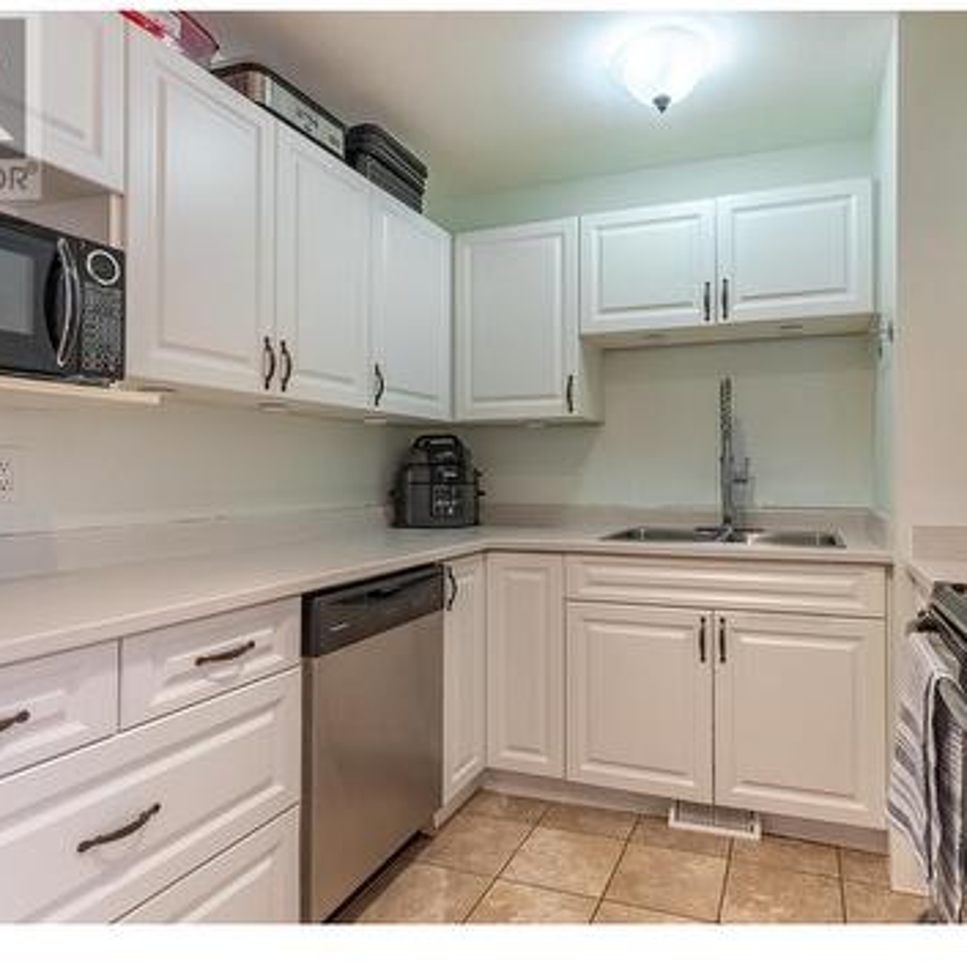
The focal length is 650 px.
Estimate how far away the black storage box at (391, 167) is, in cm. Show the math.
Edge pixels: (345, 132), (425, 190)
Physical size ≈ 33.7 cm
Size in pixels = √((425 - 345)² + (190 - 132)²) = 99 px
Distance = focal length × physical size / size in pixels = 650 × 33.7 / 99 = 221.3 cm
